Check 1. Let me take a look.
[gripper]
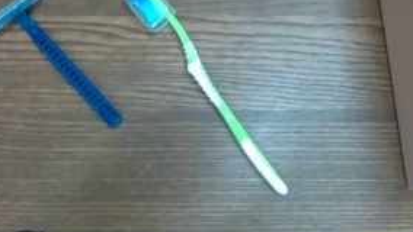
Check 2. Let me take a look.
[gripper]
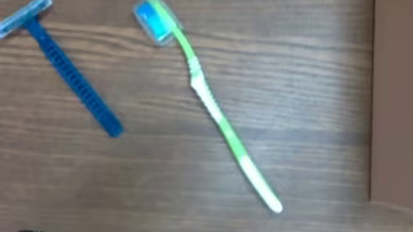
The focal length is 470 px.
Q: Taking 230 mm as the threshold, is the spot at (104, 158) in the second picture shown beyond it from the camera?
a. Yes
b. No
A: a
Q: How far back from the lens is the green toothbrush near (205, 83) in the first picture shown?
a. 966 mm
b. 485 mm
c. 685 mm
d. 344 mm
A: d
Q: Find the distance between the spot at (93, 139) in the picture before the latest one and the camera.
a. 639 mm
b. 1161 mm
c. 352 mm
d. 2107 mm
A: c
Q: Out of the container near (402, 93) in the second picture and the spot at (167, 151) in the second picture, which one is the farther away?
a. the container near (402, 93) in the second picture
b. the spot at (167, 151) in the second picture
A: b
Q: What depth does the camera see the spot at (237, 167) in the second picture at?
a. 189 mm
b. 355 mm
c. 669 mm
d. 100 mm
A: b
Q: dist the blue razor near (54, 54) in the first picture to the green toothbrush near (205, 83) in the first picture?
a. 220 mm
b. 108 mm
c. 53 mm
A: b
